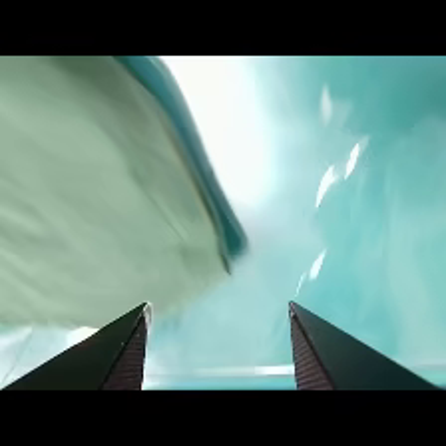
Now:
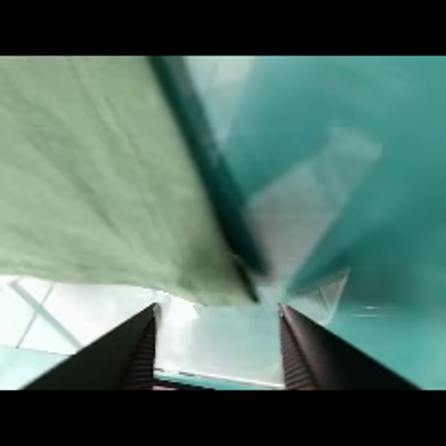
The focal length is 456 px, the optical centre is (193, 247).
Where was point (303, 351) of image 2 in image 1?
on the gripper
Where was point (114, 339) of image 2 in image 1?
on the gripper
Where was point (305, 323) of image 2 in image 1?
on the gripper
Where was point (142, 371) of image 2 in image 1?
on the gripper
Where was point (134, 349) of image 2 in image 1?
on the gripper
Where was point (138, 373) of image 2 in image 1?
on the gripper
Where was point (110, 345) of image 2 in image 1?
on the gripper
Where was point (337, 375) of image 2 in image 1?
on the gripper
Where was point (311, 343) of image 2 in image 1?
on the gripper
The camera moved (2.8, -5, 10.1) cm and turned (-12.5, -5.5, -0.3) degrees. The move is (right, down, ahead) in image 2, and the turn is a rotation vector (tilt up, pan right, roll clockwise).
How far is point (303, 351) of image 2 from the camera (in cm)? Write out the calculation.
In image 1: it moves with the camera, so can't triangulate
Estimated depth ≈ 14.2 cm
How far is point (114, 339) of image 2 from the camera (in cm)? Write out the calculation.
In image 1: it moves with the camera, so can't triangulate
Estimated depth ≈ 13.1 cm
